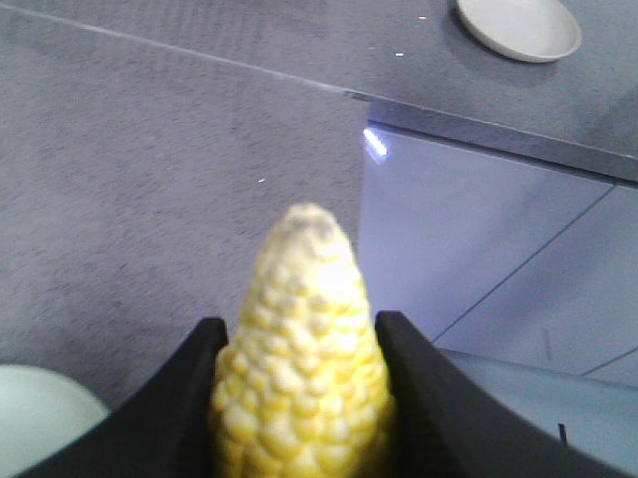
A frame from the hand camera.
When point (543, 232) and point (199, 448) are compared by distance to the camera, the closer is point (199, 448).
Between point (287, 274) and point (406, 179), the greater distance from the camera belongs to point (406, 179).
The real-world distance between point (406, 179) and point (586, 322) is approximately 0.620m.
